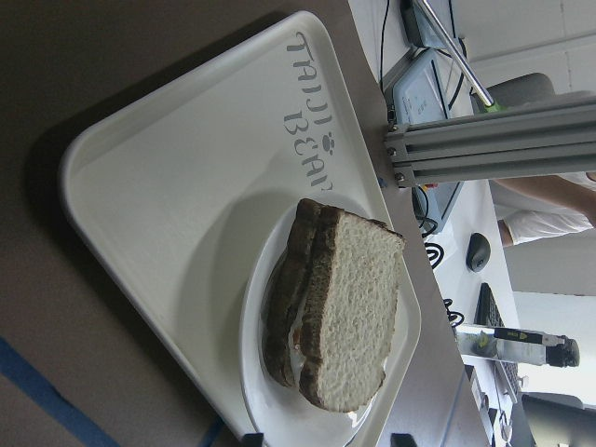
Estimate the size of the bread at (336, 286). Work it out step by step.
Physical size ≈ 12.8 cm
Edges: (314, 404), (351, 213)
Size in pixels = √((351 - 314)² + (404 - 213)²) = 195 px
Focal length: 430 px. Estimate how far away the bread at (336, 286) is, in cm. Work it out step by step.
Depth = focal length × physical size / size in pixels = 430 × 12.8 / 195 = 28.2 cm
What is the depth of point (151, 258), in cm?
24.1
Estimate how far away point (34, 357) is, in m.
0.195
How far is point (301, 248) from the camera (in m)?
0.294
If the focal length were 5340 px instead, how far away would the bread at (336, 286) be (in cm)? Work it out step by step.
Depth = focal length × physical size / size in pixels = 5340 × 12.8 / 195 = 350.5 cm
